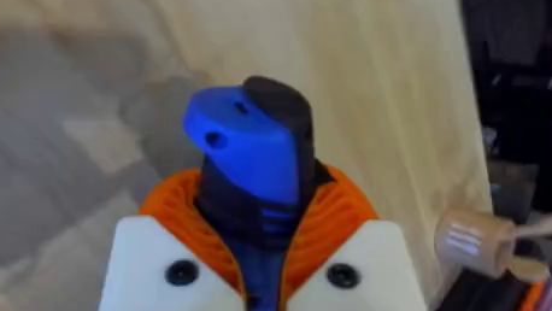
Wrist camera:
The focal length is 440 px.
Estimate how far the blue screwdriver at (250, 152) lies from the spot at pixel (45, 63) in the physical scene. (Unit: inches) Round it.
4 inches
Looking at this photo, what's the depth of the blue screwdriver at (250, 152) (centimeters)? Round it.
14 centimeters
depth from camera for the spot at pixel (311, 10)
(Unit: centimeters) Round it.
28 centimeters
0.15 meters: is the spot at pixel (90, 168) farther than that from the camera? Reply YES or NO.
YES
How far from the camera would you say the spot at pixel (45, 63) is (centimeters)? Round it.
18 centimeters
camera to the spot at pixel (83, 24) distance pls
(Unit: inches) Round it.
7 inches
